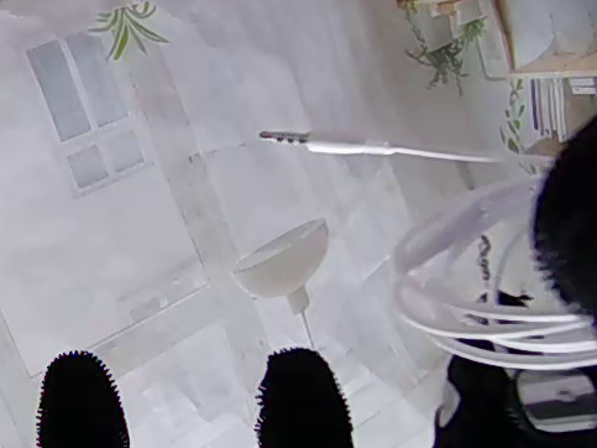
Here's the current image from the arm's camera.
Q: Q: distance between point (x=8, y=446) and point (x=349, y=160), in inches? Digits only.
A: 20.4
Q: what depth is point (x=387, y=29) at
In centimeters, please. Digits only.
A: 96.0
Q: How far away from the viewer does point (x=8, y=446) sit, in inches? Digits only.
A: 23.3
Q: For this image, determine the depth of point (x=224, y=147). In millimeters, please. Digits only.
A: 753
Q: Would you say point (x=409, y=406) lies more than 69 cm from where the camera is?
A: yes
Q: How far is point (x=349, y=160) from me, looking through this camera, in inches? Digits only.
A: 34.5
